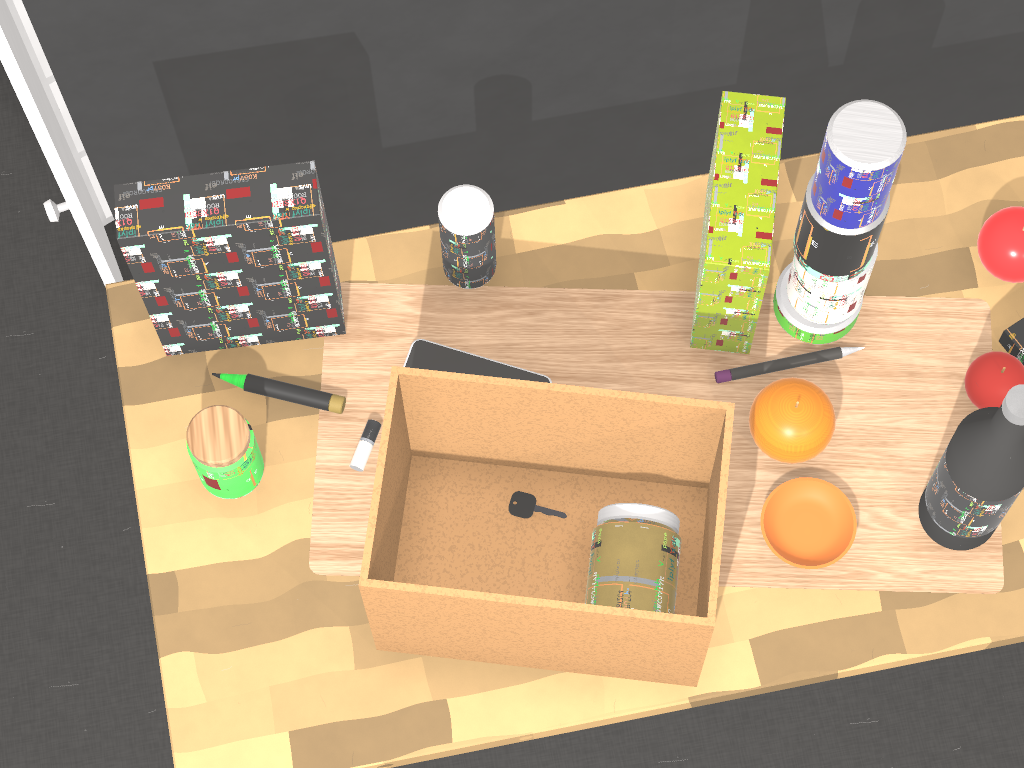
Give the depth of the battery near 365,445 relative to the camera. 2.09 m
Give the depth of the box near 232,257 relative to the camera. 1.95 m
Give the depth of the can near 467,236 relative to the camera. 2.04 m
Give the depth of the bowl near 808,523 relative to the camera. 2.07 m
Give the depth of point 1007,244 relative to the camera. 2.10 m
